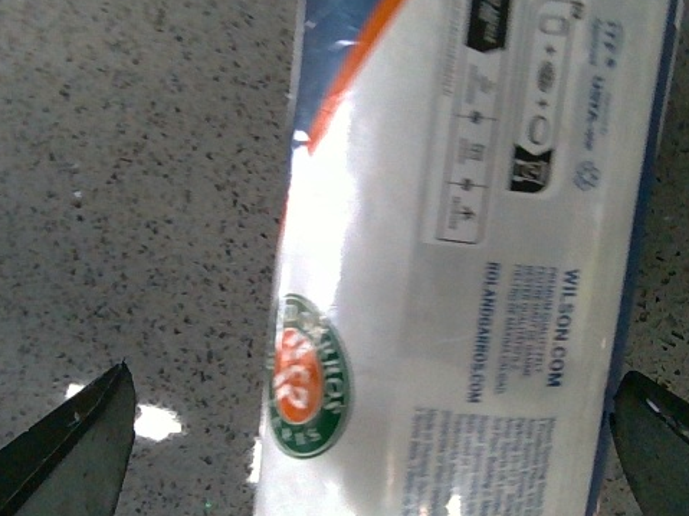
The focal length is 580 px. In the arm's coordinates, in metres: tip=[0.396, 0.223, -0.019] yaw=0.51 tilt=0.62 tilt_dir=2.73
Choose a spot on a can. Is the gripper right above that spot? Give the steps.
Can: at (475, 262)
Spot straight below the gripper: (361, 384)
Gap right in the picture ~ 0.019 m
Gap up in the picture ~ 0.022 m
Picture right, in the arm's axes = (cos(yaw), sin(yaw)) = (cos(0.51), sin(0.51)) = (0.873, 0.488)
Picture up, in the arm's axes = (-sin(yaw), cos(yaw)) = (-0.488, 0.873)
Move = gap right * picture right + gap up * picture up = 0.019 * (0.873, 0.488) + 0.022 * (-0.488, 0.873) = (0.006, 0.028) m
Target = tip + move = (0.396, 0.223) + (0.006, 0.028) = (0.402, 0.251) m
Distance to move = sqrt(0.006**2 + 0.028**2) = 0.029 m
Lined up (within 0.02 m)? 0.029 >= 0.02, so no
